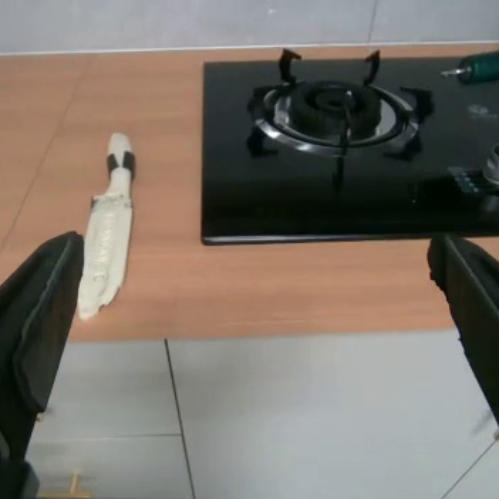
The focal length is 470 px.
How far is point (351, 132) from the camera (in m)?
0.526
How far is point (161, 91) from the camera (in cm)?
61.5
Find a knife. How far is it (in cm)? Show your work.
Location: (110, 243)
Endpoints: (88, 224), (131, 230)
Size in the image = sqrt((131 - 88)^2 + (230 - 224)^2) = 43 px
True size ≈ 3.7 cm
Depth = focal length * true size / size in the image = 470 * 3.7 / 43 = 40.4 cm
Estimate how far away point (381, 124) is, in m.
0.547
